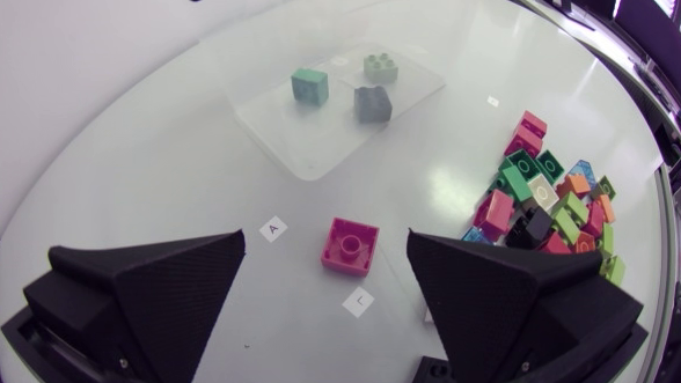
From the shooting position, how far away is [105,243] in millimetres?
180

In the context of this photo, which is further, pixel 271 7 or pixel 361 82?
pixel 361 82

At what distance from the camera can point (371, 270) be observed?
0.182 m

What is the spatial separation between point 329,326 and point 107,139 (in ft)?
1.200

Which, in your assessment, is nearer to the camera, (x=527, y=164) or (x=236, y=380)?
(x=236, y=380)

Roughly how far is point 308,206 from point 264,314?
0.090 metres

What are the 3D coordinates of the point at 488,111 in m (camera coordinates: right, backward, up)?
(0.179, -0.269, 0.091)

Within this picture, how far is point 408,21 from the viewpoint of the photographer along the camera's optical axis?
5.41 inches

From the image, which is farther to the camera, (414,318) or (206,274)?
(414,318)

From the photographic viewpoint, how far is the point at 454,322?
7.1cm

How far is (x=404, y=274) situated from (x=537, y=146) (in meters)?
0.180

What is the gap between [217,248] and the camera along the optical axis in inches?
3.12

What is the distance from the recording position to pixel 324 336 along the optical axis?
158mm

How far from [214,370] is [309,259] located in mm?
113

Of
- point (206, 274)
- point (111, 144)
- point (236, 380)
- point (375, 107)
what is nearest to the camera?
point (206, 274)

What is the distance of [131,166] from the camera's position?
22.9cm

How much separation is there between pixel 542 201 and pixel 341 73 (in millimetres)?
200

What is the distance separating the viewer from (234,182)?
0.219m

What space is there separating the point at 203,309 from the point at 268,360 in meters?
0.113

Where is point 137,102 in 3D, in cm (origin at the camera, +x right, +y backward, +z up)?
(-30.2, -28.8, 12.7)

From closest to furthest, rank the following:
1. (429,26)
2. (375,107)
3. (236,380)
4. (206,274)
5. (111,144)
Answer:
1. (206,274)
2. (236,380)
3. (429,26)
4. (375,107)
5. (111,144)

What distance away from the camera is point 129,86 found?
1.040 ft

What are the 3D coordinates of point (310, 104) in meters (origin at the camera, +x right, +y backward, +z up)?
(-0.016, -0.142, 0.049)
